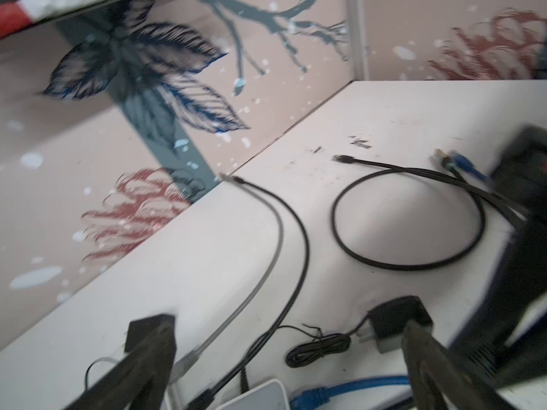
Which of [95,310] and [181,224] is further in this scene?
[181,224]

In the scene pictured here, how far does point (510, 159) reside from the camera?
93mm

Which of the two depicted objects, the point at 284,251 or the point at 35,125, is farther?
the point at 35,125

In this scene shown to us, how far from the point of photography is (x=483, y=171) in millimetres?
312

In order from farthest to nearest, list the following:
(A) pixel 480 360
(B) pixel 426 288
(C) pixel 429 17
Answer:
(C) pixel 429 17 > (B) pixel 426 288 > (A) pixel 480 360

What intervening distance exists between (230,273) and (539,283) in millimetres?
319

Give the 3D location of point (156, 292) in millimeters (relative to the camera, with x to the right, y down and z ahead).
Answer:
(-183, 128, 376)

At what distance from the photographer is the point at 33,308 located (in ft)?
1.489

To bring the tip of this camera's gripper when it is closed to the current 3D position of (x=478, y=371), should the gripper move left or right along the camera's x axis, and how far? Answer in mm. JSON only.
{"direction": "right", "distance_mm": 90}

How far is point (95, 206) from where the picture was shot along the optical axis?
1.525 feet

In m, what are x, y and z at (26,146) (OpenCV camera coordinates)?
(-0.393, -0.088, 0.389)

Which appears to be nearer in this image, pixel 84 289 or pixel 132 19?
pixel 132 19

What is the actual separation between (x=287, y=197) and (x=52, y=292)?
477mm

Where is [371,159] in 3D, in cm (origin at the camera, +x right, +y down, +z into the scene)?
(18.3, -7.9, 41.6)

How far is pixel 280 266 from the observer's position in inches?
12.81

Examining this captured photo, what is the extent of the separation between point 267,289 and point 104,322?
26.5 centimetres

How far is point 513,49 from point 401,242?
52.8 cm

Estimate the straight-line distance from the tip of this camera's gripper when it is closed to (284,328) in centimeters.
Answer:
18.9

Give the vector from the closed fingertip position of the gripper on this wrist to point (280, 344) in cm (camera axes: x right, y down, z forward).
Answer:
(0.4, 9.3, 15.9)

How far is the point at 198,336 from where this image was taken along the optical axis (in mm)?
298

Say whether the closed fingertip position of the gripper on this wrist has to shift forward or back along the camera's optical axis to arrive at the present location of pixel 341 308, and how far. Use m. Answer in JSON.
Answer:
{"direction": "forward", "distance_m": 0.162}

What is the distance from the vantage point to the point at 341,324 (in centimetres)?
24.6

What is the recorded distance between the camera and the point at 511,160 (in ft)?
0.303

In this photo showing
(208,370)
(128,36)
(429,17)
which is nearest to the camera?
(208,370)

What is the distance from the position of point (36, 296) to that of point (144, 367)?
550 mm

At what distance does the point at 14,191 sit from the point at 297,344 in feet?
1.626

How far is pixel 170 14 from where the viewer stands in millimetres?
439
